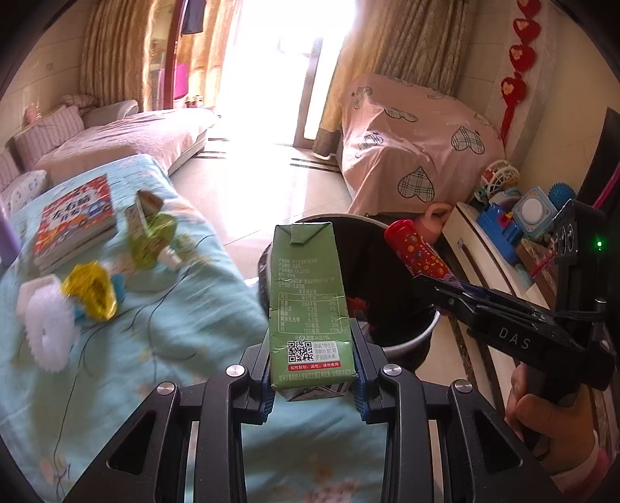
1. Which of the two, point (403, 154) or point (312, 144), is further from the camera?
point (312, 144)
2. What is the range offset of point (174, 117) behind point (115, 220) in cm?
92.6 cm
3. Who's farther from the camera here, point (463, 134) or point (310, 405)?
point (463, 134)
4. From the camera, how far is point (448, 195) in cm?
112.9 cm
